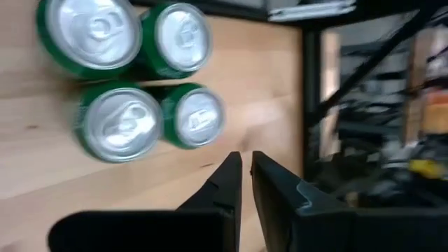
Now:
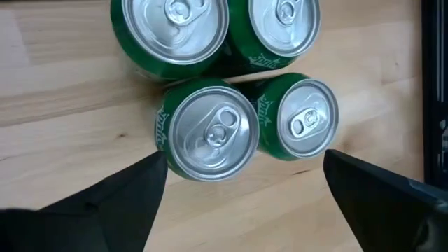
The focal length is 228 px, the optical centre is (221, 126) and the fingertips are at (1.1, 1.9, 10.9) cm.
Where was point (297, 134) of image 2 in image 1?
[193, 127]
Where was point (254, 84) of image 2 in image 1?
[160, 89]
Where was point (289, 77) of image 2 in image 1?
[188, 85]
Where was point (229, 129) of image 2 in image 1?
[139, 121]
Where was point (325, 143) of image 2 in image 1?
[215, 136]
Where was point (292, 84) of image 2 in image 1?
[189, 91]
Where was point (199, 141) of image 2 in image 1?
[112, 130]
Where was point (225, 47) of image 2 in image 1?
[138, 58]
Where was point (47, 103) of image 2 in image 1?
out of view
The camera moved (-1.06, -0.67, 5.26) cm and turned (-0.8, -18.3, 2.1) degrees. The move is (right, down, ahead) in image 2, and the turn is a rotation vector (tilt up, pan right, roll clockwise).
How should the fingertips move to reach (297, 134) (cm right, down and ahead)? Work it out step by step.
Match in image 1: (193, 127)
Lens distortion: small
Corrected for the turn = (193, 127) rotated by (0.8, 18.3, -2.1) degrees = (267, 123)
Parallax in x = 267 - 297 = -30 px
Pixels from centre = 267 - 221 = 46 px
Depth = (focal length * move right - pixels from centre * move ahead) / parallax = (228 * (-1.06) - 46 * 5.26) / (-30) = (-241.68 - 241.96) / (-30) = -483.64 / (-30) = 16.1 cm
Right of the camera = (x - centre x) * depth / focal length = (297 - 221) * 16.1 / 228 = 5.4 cm
Down from the camera = (y - centre y) * depth / focal length = (134 - 126) * 16.1 / 228 = 0.6 cm
Offset = (right, down, depth) - fingertips = (5.4, 0.6, 16.1) - (1.1, 1.9, 10.9) = (4.3, -1.3, 5.2) cm
Would the fingertips close on that exact spot? no
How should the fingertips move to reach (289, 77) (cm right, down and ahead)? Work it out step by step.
Match in image 1: (188, 85)
Lens distortion: small
Corrected for the turn = (188, 85) rotated by (0.8, 18.3, -2.1) degrees = (260, 81)
Parallax in x = 260 - 289 = -29 px
Pixels from centre = 260 - 221 = 39 px
Depth = (focal length * move right - pixels from centre * move ahead) / parallax = (228 * (-1.06) - 39 * 5.26) / (-29) = (-241.68 - 205.14) / (-29) = -446.82 / (-29) = 15.4 cm
Right of the camera = (x - centre x) * depth / focal length = (289 - 221) * 15.4 / 228 = 4.6 cm
Down from the camera = (y - centre y) * depth / focal length = (77 - 126) * 15.4 / 228 = -3.3 cm
Offset = (right, down, depth) - fingertips = (4.6, -3.3, 15.4) - (1.1, 1.9, 10.9) = (3.5, -5.2, 4.5) cm
Would the fingertips close on that exact spot? no
